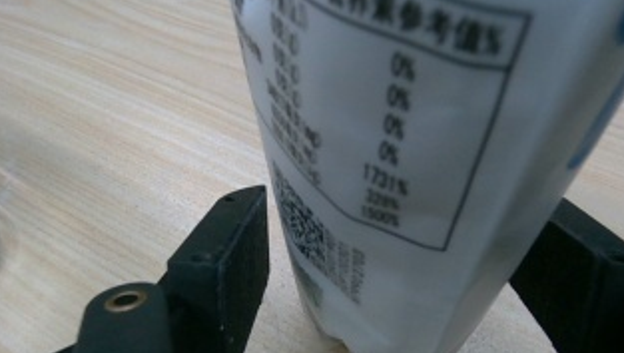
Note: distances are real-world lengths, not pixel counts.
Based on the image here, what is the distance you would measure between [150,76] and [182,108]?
0.031 metres

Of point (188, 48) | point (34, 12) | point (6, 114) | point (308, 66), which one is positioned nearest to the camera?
point (308, 66)

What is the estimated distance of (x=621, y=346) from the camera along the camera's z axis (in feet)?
0.219

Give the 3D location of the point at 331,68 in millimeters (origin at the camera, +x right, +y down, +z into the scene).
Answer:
(2, -8, 34)

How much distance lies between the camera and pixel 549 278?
0.264 ft

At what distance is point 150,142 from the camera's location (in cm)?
18.4

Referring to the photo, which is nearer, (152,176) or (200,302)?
(200,302)

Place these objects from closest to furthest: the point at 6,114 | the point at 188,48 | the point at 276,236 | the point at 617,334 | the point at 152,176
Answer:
the point at 617,334 < the point at 276,236 < the point at 152,176 < the point at 6,114 < the point at 188,48

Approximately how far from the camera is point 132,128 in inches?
7.48

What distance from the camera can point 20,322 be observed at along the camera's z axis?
0.135 m

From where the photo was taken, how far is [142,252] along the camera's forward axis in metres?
0.149

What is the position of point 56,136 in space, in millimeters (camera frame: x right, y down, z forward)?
(-104, -16, 188)

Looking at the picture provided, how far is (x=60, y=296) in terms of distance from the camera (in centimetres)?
14.0

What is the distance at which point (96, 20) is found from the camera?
0.249 meters

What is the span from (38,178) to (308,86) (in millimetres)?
170

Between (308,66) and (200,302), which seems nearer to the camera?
(308,66)

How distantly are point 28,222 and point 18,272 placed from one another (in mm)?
20

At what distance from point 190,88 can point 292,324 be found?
12.6 cm

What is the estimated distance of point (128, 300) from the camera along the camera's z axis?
67mm

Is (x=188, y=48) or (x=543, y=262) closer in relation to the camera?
(x=543, y=262)

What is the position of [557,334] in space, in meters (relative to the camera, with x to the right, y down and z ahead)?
(0.047, 0.030, 0.077)

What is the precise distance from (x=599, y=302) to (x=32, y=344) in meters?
0.145

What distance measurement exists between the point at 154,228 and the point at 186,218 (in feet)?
0.036
